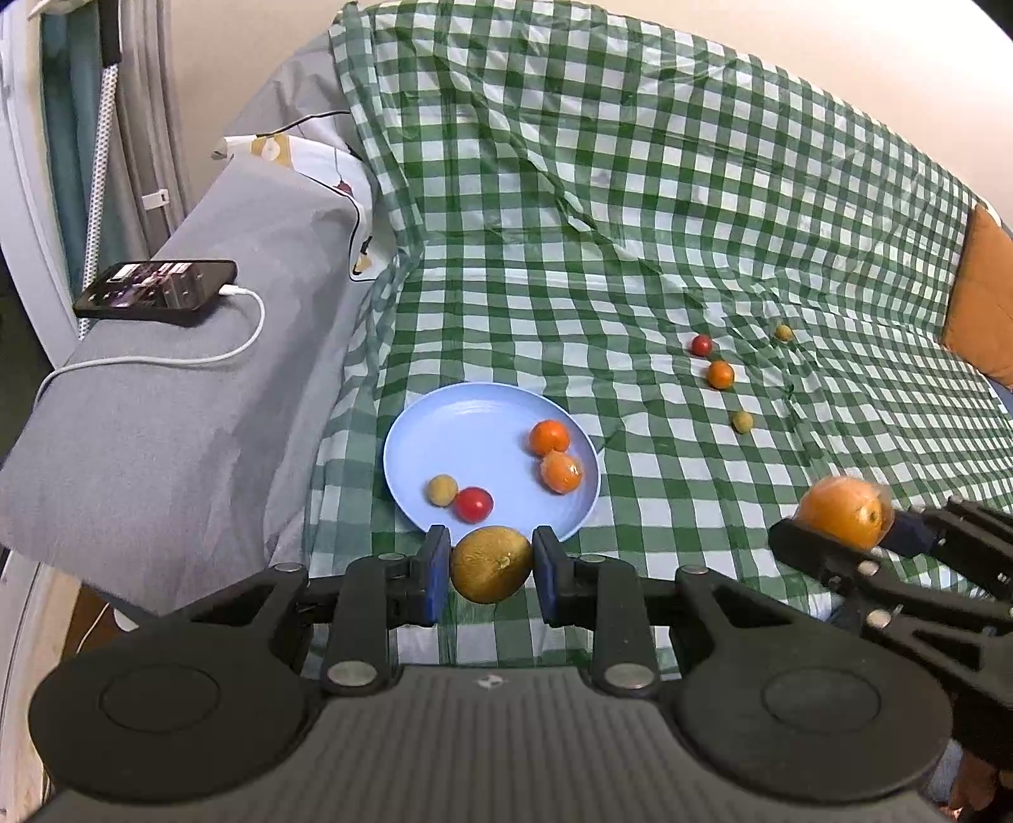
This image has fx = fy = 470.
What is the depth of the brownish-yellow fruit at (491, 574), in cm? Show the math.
Actual size ≈ 2.2 cm
Edge pixels: (491, 526), (491, 603)
Size in pixels = 603 - 526 = 77 px
Depth = focal length · actual size / size in pixels = 470 · 2.2 / 77 = 13.4 cm
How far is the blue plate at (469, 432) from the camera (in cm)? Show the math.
Actual size ≈ 19.7 cm
Edge pixels: (383, 466), (596, 457)
Size in pixels = √((596 - 383)² + (466 - 457)²) = 213 px
Depth = focal length · actual size / size in pixels = 470 · 19.7 / 213 = 43.5 cm
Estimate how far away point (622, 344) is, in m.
0.592
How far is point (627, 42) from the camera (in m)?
0.529
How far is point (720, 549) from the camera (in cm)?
40.4
